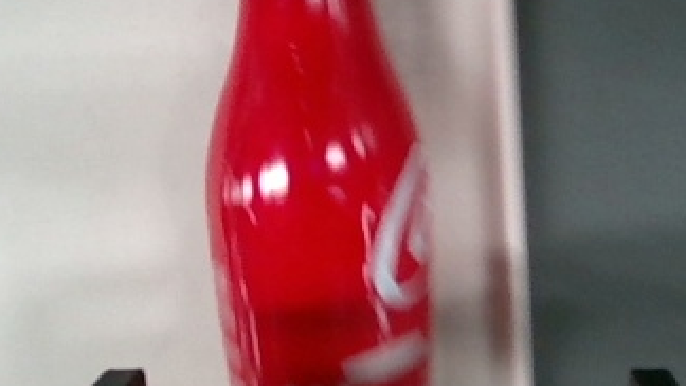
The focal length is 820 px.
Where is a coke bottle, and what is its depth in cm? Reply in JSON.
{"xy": [312, 230], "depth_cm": 17.5}
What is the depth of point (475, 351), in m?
0.233
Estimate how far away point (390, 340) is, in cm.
18.5
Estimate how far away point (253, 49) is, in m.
0.180
